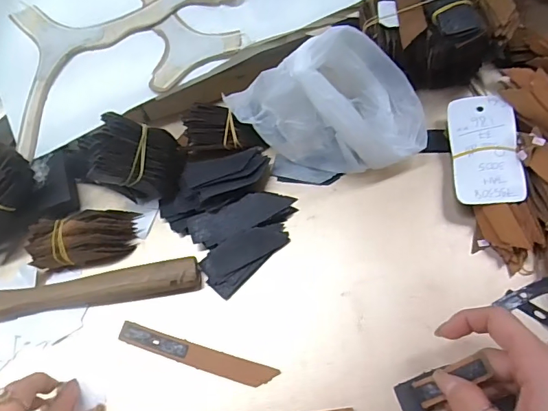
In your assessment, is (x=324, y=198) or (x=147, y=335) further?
(x=324, y=198)

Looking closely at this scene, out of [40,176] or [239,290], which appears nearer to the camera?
[239,290]

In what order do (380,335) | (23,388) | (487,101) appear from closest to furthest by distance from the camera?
1. (23,388)
2. (380,335)
3. (487,101)

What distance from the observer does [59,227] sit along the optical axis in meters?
0.36

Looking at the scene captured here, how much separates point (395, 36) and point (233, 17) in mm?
152

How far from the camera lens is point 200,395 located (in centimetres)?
32.8

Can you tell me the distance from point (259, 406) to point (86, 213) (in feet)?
0.68

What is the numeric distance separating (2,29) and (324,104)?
0.33m

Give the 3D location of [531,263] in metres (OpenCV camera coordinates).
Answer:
(0.202, 0.046, 0.352)

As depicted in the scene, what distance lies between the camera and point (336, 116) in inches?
13.28

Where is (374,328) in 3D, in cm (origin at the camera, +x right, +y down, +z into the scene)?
(7.7, 9.3, 34.1)

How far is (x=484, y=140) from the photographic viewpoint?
0.38 metres

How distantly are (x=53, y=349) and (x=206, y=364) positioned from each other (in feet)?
0.41

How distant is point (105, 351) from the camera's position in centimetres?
34.9

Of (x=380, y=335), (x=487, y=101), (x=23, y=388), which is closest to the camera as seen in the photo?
(x=23, y=388)

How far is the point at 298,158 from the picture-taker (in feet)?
1.31

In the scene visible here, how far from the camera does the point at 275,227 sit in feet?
1.24

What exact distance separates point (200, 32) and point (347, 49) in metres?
0.14

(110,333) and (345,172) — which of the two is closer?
(110,333)

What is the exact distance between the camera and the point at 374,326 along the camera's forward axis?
34.2 cm

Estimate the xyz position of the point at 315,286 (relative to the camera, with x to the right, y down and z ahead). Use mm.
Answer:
(33, 65, 360)

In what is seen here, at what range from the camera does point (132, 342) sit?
1.147ft

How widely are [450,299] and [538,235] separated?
0.275 feet
